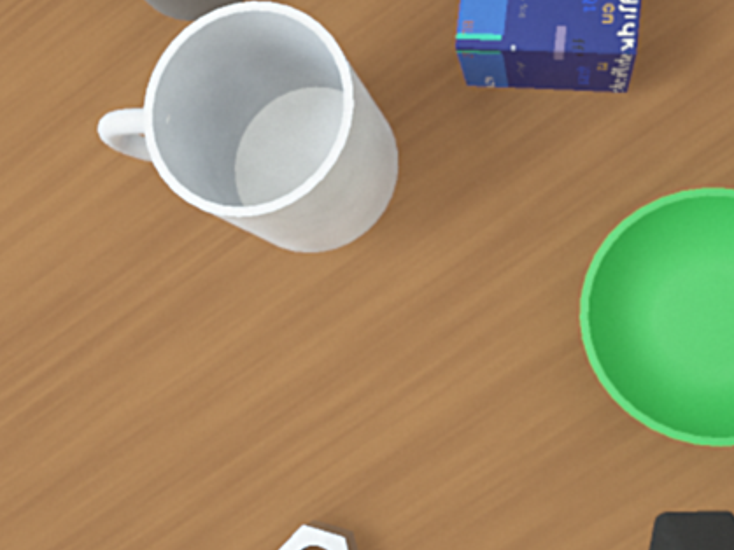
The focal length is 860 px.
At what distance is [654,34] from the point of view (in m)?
0.379

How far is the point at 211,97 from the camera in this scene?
1.205 ft

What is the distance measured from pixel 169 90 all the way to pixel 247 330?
0.120m

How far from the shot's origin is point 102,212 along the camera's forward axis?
1.397ft

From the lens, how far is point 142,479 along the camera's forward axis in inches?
15.93

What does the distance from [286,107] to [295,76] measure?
0.021 metres

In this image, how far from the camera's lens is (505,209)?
0.383 metres

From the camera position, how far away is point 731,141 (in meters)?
0.366

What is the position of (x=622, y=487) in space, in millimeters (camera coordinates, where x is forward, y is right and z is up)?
(359, 106, -89)

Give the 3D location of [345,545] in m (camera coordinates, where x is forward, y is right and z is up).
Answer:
(0.363, -0.009, -0.114)

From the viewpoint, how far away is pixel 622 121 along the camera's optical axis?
0.377 meters

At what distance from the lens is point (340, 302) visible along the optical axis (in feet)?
1.294

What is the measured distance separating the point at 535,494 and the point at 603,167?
0.144m

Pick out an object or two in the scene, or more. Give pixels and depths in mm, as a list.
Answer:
- bowl (717,317): 355 mm
- mug (265,128): 408 mm
